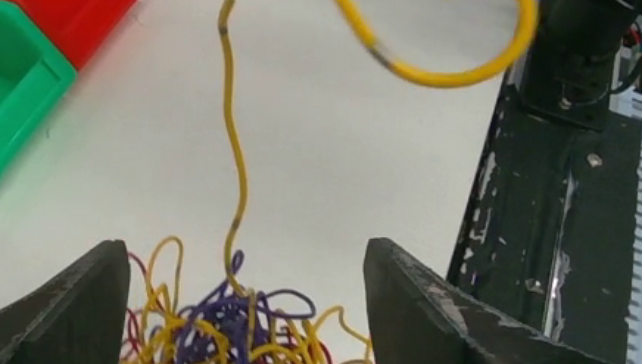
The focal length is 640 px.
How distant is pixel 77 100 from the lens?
47.8 cm

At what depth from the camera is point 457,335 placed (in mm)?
89

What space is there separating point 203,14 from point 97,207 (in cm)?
21.0

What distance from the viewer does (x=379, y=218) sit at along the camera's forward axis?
46.3cm

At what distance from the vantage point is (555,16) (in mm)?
556

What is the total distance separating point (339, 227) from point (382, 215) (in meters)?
0.034

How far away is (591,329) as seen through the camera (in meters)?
0.437

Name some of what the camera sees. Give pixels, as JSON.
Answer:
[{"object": "yellow cable", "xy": [231, 108]}]

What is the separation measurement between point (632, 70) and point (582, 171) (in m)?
0.133

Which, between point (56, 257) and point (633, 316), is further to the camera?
point (633, 316)

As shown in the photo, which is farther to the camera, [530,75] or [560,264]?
[530,75]

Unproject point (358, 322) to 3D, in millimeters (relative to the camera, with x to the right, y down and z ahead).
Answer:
(23, 90, 418)

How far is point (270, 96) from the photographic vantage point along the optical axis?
20.04 inches

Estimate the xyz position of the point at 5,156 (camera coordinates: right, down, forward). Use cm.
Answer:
(-21.3, -1.7, 40.6)

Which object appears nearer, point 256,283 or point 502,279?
point 256,283

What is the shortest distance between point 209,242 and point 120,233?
0.062m

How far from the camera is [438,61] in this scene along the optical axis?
560 mm

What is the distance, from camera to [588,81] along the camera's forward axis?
21.88 inches
